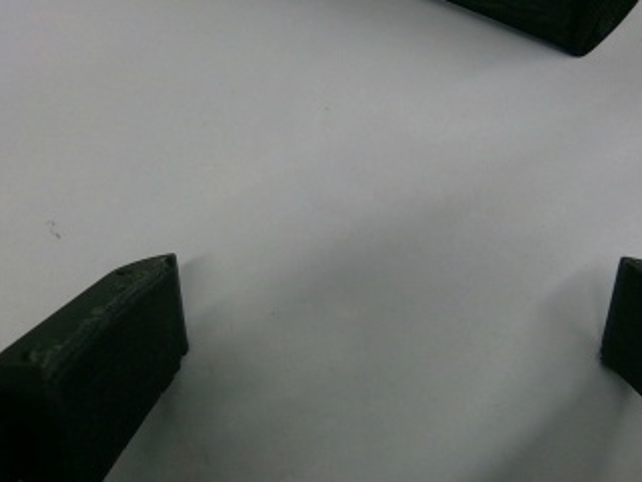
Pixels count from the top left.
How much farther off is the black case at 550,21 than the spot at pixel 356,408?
Around 0.033 m, I think.
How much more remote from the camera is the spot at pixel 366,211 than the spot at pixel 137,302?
Something like 0.043 m.
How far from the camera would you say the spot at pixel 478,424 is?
Approximately 0.091 m.
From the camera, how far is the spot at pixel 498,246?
0.108 m, roughly.
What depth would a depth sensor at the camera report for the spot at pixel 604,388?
Roughly 0.090 m.
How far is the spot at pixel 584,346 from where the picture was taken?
I'd estimate 0.095 m.
